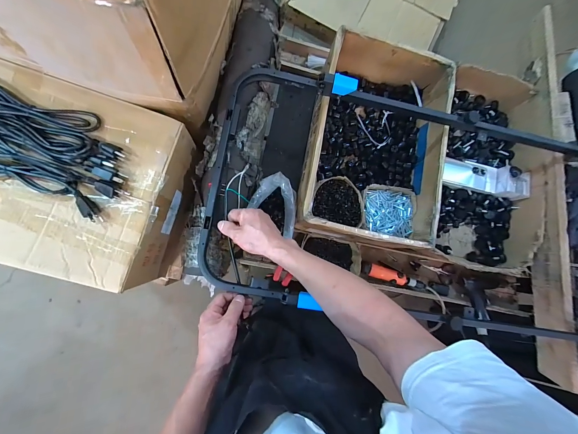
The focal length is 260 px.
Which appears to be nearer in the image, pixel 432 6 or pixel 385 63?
pixel 385 63

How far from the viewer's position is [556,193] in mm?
749

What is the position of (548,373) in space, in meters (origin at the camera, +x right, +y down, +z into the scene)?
(0.751, 0.451, 0.763)

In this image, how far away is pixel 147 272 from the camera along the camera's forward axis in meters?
0.565

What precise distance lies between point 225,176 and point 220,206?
0.068 m

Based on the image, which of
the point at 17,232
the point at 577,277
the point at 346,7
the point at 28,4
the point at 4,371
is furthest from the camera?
the point at 346,7

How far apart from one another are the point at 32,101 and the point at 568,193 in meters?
1.324

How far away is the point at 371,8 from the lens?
1.601m

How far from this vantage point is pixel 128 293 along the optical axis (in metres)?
1.334

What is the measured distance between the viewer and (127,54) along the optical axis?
396 mm

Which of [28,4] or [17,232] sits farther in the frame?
[17,232]

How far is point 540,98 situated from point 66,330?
212.9cm

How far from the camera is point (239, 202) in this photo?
2.004 feet

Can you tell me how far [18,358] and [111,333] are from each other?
1.331 feet

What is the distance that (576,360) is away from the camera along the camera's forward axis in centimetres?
66.5

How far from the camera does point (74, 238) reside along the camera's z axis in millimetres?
475

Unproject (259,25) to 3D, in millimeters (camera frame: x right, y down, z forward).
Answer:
(-72, -459, 634)

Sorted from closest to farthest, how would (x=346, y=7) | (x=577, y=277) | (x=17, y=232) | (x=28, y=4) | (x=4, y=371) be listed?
(x=28, y=4)
(x=17, y=232)
(x=577, y=277)
(x=4, y=371)
(x=346, y=7)

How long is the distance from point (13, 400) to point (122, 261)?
1466mm

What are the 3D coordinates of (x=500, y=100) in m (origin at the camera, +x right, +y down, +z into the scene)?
(0.720, -0.396, 0.897)

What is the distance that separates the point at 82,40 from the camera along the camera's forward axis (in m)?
0.379

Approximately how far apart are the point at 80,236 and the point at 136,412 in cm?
129.3

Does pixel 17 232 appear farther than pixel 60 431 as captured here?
No
